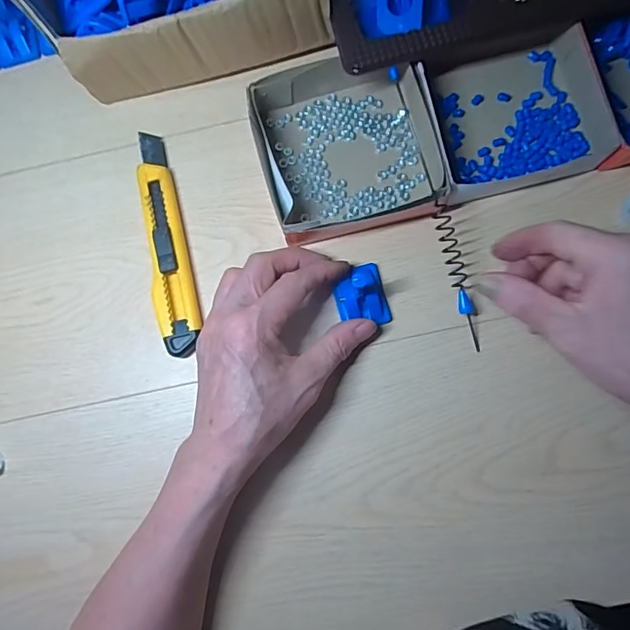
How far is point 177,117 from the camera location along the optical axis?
384mm

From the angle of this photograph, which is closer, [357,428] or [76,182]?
[357,428]

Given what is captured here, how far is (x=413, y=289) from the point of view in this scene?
34.8cm

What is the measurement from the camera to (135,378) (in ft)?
1.166

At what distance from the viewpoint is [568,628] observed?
0.827 ft

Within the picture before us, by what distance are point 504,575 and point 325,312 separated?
0.683 feet

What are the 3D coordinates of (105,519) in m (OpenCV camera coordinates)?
(-0.148, 0.145, 0.343)

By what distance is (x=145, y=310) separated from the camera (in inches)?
14.18

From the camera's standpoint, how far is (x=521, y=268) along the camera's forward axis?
1.049 ft

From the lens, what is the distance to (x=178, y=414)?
0.347m

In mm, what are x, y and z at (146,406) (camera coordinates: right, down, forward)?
(-122, 66, 350)

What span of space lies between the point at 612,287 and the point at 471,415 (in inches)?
4.99

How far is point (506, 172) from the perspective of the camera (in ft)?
1.159

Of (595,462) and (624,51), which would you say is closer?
(595,462)

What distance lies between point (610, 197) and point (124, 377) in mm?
379

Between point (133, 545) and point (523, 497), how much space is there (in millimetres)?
252

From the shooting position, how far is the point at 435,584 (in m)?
0.316

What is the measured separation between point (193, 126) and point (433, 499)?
1.080 feet

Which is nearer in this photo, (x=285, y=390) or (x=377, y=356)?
(x=285, y=390)

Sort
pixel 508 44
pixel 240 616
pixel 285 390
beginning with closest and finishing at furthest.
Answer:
pixel 285 390 → pixel 240 616 → pixel 508 44

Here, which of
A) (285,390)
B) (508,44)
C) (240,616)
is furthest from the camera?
(508,44)

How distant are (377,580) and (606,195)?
0.316 metres

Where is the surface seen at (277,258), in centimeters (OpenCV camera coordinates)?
(-2.6, -3.9, 33.0)
